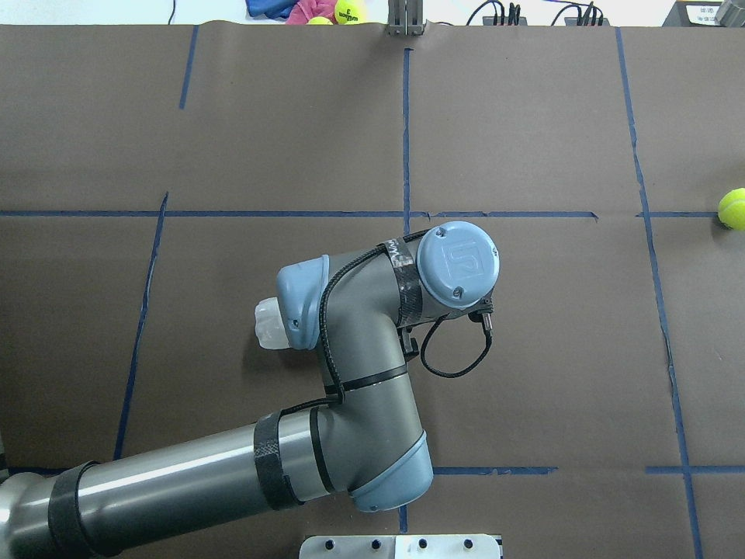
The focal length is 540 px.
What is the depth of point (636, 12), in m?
1.194
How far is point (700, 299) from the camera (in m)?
0.850
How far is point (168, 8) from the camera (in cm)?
119.4
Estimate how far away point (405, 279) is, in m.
0.474
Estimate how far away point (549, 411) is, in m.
0.788
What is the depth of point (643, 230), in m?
0.894
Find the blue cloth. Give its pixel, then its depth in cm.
(278, 9), 117.1 cm
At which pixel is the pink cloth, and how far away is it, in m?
(304, 10), 1.159 m
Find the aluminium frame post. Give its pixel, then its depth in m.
(404, 17), 0.990 m
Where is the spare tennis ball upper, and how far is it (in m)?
(346, 12), 1.124 m
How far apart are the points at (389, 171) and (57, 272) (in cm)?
55.1
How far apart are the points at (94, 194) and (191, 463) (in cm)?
64.6
